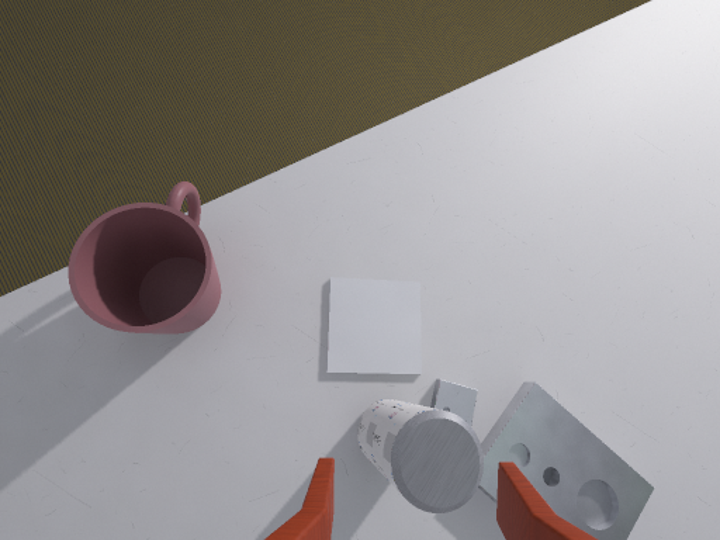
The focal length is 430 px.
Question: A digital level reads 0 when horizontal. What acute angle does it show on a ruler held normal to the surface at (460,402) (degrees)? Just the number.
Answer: 90

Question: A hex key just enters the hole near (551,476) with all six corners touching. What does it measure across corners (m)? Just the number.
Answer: 0.015

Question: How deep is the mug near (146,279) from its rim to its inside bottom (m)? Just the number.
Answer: 0.092

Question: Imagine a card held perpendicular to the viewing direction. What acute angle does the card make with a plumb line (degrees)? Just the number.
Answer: 74

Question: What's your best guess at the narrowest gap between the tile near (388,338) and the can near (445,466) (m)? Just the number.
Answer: 0.021

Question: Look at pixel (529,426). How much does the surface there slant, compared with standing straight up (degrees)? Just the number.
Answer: 90

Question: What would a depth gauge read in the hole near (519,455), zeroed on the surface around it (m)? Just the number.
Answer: 0.005

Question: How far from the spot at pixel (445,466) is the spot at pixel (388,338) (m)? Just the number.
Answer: 0.152

